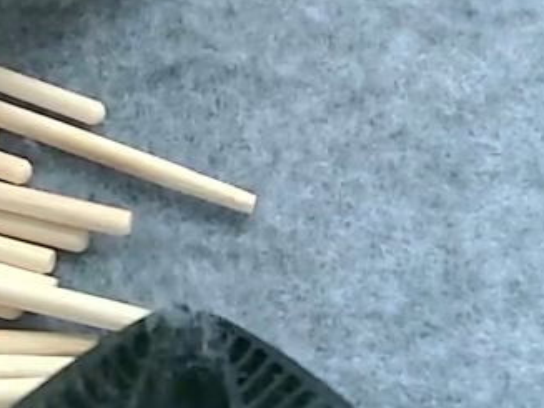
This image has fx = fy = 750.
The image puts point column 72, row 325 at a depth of 15 cm.
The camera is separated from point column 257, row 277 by 16 cm.
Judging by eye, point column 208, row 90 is 17 cm from the camera.
